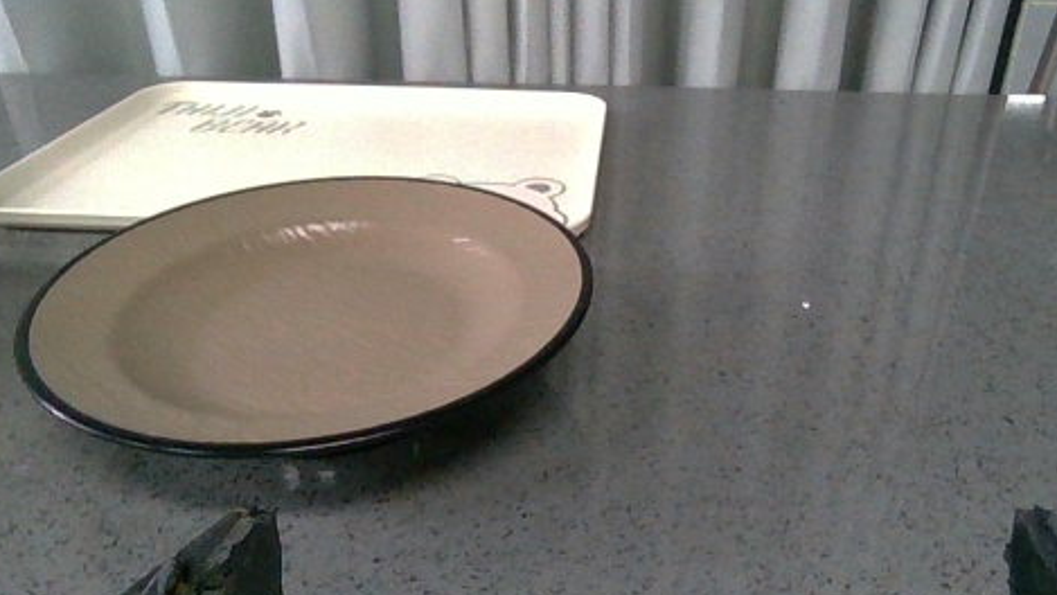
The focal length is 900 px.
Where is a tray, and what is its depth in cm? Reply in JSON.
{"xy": [183, 140], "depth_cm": 65.5}
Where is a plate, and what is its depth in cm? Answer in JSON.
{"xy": [314, 318], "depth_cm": 39.4}
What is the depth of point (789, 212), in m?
0.552
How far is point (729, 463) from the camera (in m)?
0.345
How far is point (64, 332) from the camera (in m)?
0.340
